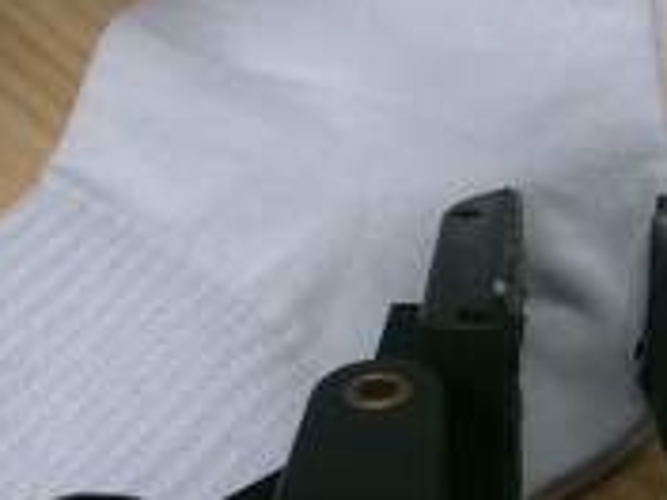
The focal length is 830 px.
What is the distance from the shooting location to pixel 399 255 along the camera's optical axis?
10.4 cm

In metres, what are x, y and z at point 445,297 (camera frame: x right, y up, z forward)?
(0.010, -0.004, 0.076)

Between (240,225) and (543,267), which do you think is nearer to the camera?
(543,267)

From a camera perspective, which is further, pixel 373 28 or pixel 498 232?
pixel 373 28

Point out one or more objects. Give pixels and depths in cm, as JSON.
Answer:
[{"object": "sock", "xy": [377, 28], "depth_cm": 12.9}]

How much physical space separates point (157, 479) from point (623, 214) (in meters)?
0.067

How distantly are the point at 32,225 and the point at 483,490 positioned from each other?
0.086 meters

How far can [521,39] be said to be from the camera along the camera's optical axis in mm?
116

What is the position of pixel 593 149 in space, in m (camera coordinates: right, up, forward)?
(0.034, 0.013, 0.104)

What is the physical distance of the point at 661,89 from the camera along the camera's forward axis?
0.112m

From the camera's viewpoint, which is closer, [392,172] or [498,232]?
[498,232]

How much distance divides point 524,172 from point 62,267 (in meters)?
0.068

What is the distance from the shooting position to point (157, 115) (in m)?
0.138

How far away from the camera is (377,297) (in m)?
0.103

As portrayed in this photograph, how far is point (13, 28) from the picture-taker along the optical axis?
0.152 metres

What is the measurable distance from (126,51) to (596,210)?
0.277ft

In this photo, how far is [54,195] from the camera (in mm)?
135

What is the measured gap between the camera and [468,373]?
0.072m
